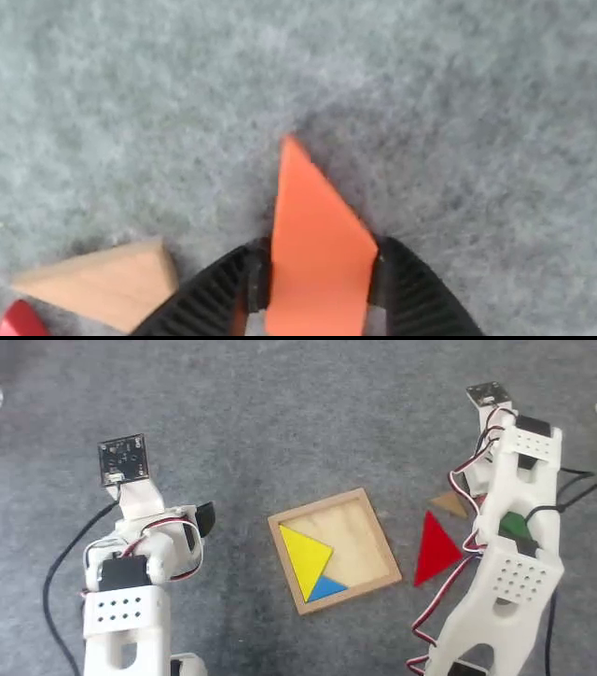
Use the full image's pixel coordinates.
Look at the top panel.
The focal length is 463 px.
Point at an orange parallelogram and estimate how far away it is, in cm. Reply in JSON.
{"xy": [317, 261], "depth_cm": 11.1}
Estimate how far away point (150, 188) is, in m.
0.109
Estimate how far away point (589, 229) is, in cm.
11.8
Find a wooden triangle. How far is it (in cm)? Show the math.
Location: (101, 282)
Endpoints: (88, 254), (105, 324)
Size in pixels = √((105 - 88)² + (324 - 254)²) = 72 px
Actual size ≈ 1.8 cm
Distance = focal length × actual size / size in pixels = 463 × 1.8 / 72 = 11.6 cm
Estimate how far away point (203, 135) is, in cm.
10.5
